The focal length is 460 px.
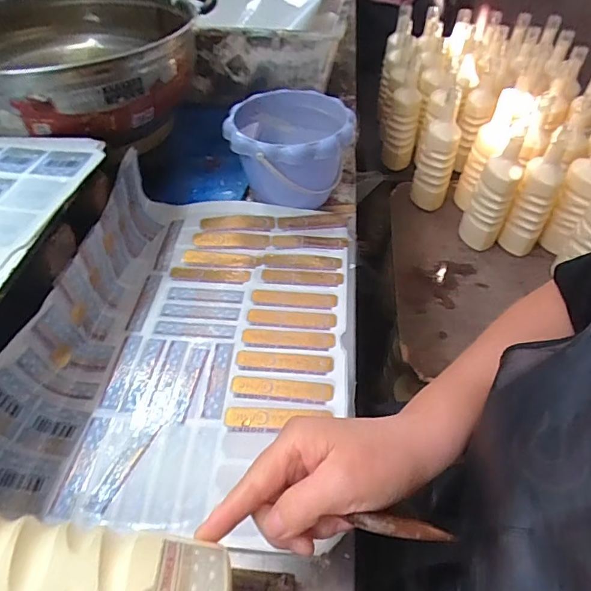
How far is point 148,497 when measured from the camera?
0.359 metres

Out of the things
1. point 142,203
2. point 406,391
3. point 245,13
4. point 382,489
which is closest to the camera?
point 382,489

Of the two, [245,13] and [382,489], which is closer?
[382,489]

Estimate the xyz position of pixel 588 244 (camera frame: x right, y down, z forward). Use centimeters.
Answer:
(53.2, -9.2, 84.4)

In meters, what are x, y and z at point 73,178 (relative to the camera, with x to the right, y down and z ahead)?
(-0.208, -0.110, 0.435)

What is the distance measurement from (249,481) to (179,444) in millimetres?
137

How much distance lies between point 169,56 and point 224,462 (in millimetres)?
441

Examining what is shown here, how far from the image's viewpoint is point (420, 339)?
2.645 feet

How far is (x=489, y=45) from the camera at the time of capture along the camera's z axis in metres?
1.262

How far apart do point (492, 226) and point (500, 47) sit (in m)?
0.622

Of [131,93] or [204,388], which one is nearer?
[204,388]

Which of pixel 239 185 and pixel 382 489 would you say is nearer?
pixel 382 489

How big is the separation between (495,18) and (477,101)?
1.402 feet

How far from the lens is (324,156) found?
1.728 ft

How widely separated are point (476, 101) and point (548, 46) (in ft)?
1.057

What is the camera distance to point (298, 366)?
0.446 metres

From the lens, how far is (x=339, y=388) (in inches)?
16.83

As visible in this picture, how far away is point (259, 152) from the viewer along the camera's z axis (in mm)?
516

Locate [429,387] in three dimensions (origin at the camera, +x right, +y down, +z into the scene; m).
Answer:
(0.095, 0.066, 0.331)

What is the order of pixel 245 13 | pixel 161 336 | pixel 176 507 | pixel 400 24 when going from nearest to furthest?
1. pixel 176 507
2. pixel 161 336
3. pixel 245 13
4. pixel 400 24

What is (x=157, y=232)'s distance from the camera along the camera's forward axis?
0.574m

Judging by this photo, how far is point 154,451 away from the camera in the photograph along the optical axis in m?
0.387

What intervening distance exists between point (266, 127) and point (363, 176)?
359mm
